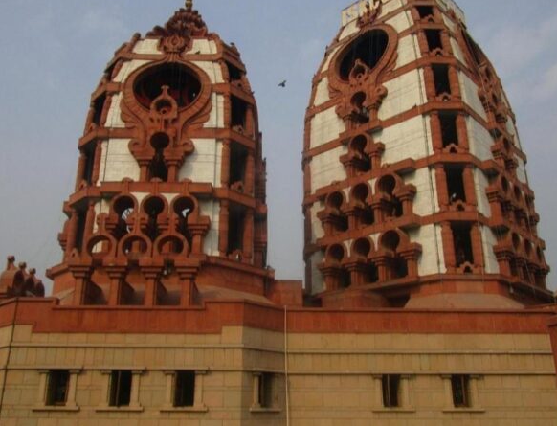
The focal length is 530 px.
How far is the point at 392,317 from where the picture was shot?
69.9 ft

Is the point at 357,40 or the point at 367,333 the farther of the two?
the point at 357,40

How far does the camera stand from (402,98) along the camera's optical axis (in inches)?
1296

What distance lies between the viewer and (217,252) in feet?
86.7

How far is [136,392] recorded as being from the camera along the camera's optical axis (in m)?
18.8

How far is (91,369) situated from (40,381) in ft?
6.18

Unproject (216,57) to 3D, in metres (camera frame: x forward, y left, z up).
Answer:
(31.45, 3.69, 9.27)

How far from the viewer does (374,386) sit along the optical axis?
20485 mm

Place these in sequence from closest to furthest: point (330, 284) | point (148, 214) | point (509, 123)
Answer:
point (148, 214) → point (330, 284) → point (509, 123)

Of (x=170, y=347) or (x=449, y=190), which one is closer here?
(x=170, y=347)

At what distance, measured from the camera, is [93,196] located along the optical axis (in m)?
27.4

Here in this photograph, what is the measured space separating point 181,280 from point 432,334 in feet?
34.3

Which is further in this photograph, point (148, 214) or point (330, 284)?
point (330, 284)

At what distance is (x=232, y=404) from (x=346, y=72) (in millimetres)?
27823

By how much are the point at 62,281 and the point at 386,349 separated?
16.3 metres

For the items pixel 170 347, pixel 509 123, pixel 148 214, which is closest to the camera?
pixel 170 347

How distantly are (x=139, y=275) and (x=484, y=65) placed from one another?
91.2 feet

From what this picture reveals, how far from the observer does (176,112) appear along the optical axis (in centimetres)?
2922

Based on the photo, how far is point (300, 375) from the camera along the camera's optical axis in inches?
811

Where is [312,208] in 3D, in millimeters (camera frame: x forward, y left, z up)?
(35611, -2291, 328)

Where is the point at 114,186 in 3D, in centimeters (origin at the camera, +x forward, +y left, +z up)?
(2722, 850, 139)

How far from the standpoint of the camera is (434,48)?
34.5 metres

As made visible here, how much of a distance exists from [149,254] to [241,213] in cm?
737
